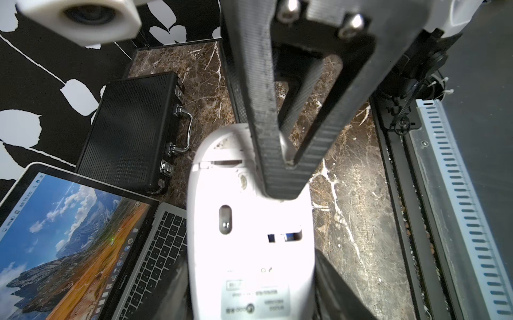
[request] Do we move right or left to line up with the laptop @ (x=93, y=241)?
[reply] left
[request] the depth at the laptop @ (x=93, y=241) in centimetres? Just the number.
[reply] 30.9
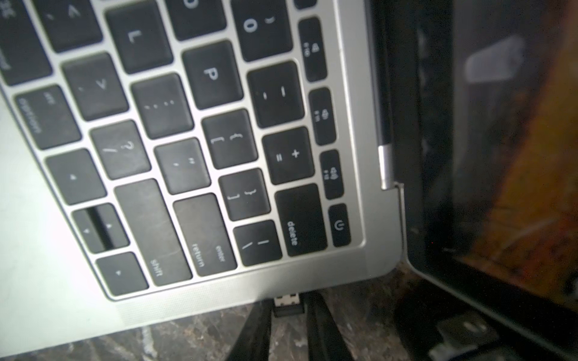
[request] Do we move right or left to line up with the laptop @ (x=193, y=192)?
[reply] left
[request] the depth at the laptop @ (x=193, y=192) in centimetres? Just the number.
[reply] 7.5
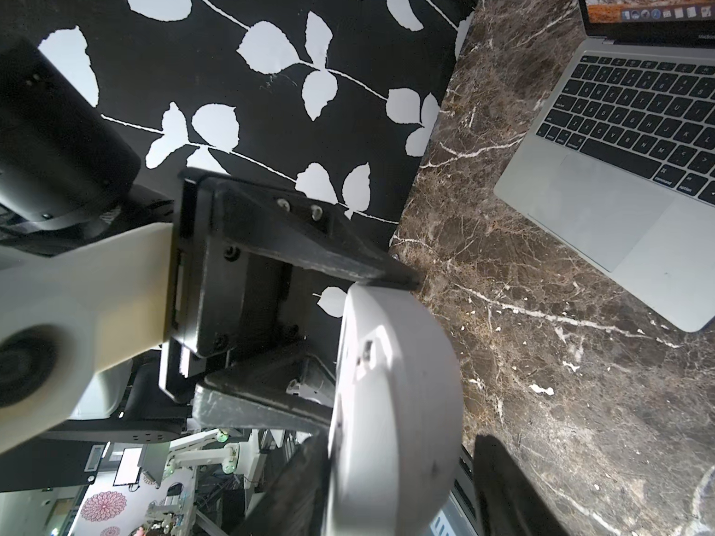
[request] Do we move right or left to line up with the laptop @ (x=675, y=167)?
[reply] right
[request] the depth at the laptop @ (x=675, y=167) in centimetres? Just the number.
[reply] 29.7
